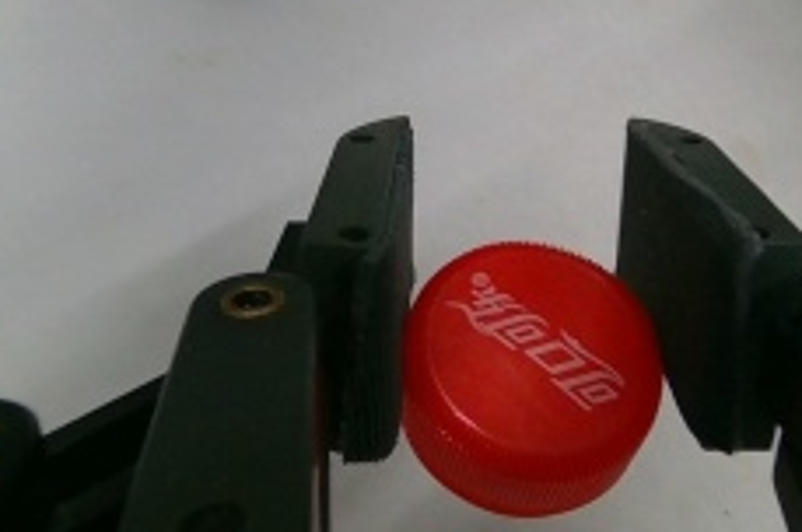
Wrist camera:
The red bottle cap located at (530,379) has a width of 3.0 centimeters.
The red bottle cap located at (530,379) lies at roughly 8.6 centimeters from the camera.
